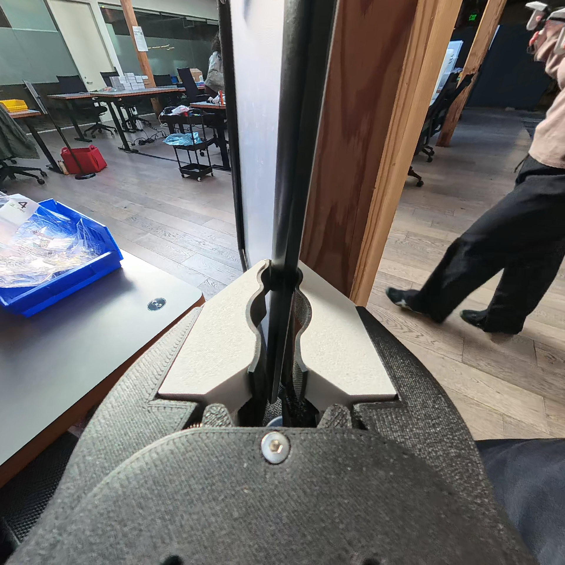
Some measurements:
> Is pixel (196, 85) farther from the camera than pixel (348, 283), or is it the other way around?
pixel (196, 85)
> Could you estimate how much farther pixel (209, 179) is from the camera than pixel (152, 216)?
768 millimeters
> Estimate the distance from the camera to pixel (213, 324).
87 millimeters
> From the camera, how far is pixel (455, 342)?
1194 millimeters
